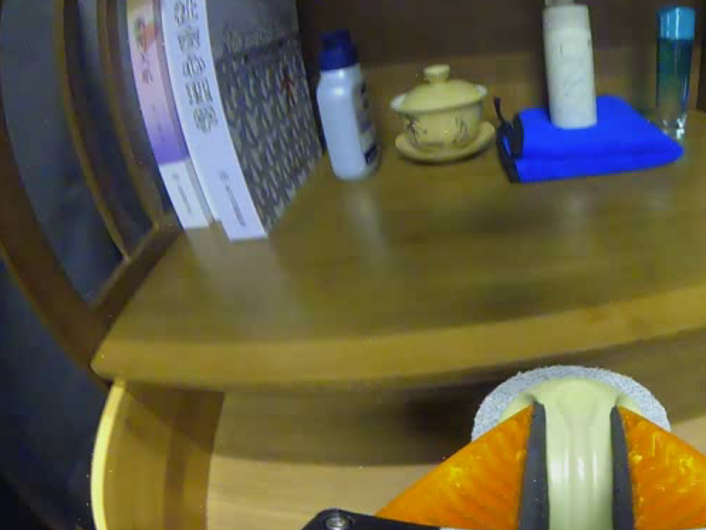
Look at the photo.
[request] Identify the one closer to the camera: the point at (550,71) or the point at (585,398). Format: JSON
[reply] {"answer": "point at (585,398)"}
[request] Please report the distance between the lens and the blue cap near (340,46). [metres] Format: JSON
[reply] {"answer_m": 0.327}
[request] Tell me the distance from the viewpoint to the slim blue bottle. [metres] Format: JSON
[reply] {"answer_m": 0.291}
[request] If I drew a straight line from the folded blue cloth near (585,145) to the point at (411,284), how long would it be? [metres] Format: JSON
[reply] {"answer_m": 0.187}
